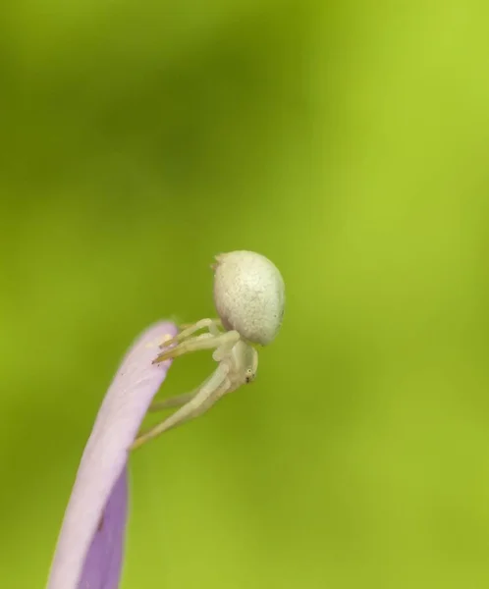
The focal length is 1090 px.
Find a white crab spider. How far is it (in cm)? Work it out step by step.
Position in the image: (226, 334)
Edge pixels: (134, 448), (269, 261)
Apparent span = √((269 − 134)² + (448 − 261)²) = 231 px
Real span ≈ 1.4 cm
Distance from the camera = focal length × real span ÷ apparent span = 1090 × 1.4 ÷ 231 = 6.6 cm
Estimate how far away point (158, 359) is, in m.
0.061
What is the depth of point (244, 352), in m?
0.072
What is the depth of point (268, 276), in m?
0.065
